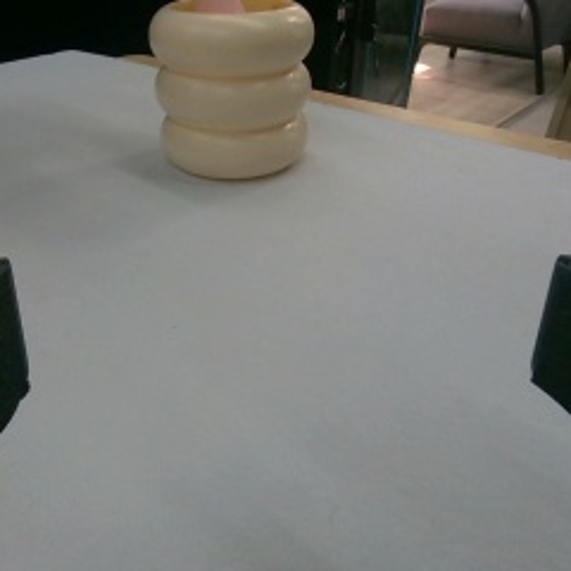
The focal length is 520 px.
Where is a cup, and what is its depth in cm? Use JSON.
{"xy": [231, 89], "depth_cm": 30.5}
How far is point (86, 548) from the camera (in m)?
0.144
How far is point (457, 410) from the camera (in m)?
0.181
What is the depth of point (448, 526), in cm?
14.7
